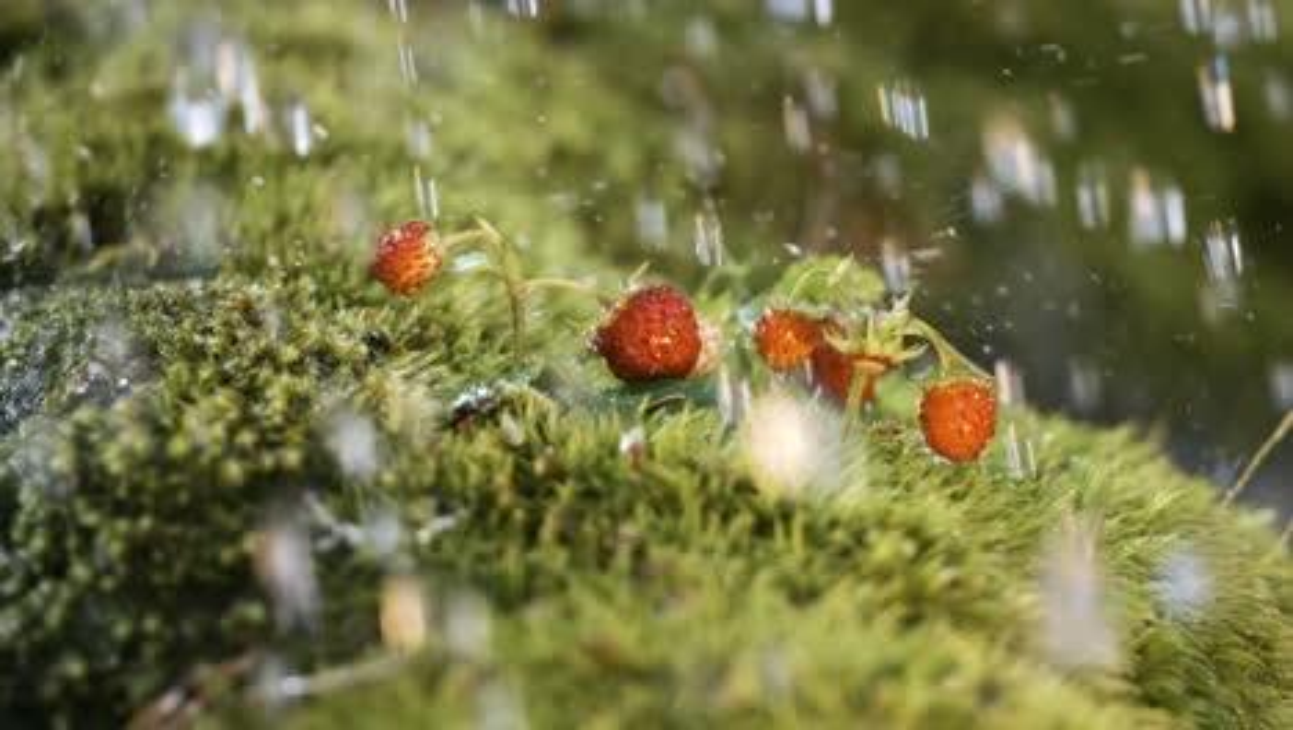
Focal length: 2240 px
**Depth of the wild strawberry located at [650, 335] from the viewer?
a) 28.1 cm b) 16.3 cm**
a)

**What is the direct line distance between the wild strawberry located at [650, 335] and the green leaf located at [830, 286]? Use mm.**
26 mm

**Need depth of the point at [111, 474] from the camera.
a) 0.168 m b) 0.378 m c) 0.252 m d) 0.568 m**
c)

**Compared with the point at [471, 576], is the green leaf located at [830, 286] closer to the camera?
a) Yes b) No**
b)

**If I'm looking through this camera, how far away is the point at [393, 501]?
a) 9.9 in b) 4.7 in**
a)

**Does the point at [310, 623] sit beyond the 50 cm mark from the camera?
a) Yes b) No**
b)

